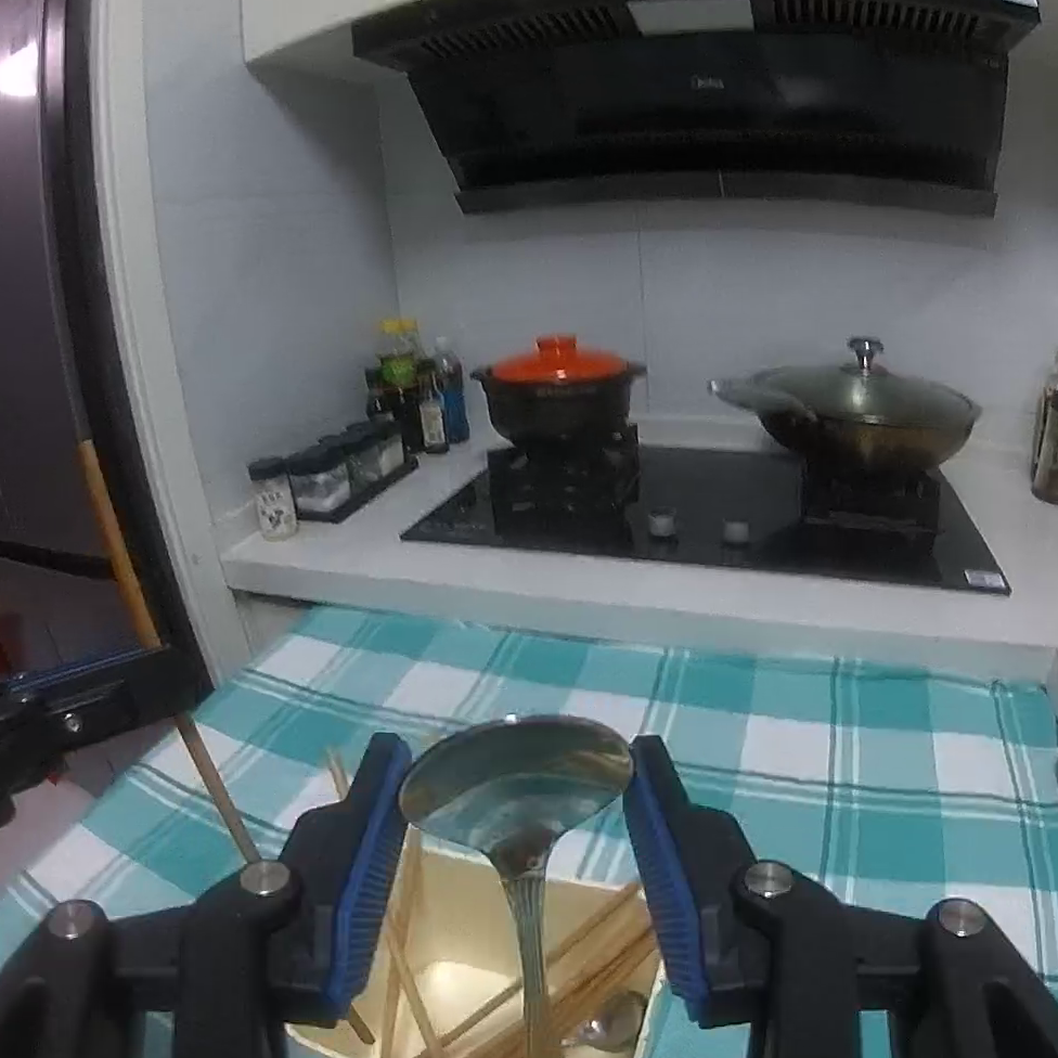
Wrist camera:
Query: Pushing the wok rightward: does that bring it nearer the image centre?
Result: no
Query: Which side of the photo is the wok on, right or left?
Result: right
